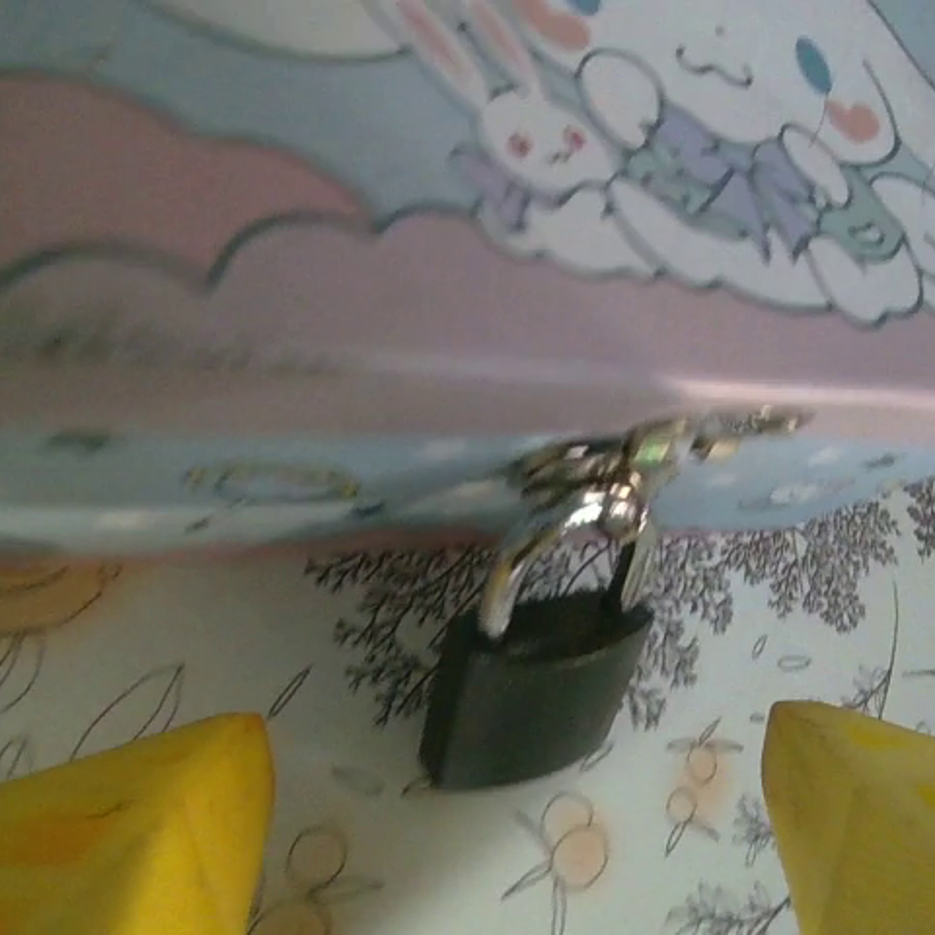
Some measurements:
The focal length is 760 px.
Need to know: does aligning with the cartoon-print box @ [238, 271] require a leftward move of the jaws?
yes
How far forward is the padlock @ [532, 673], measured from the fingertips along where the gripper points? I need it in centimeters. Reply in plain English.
The approach depth from the fingertips to the padlock @ [532, 673] is about 1 centimeter.
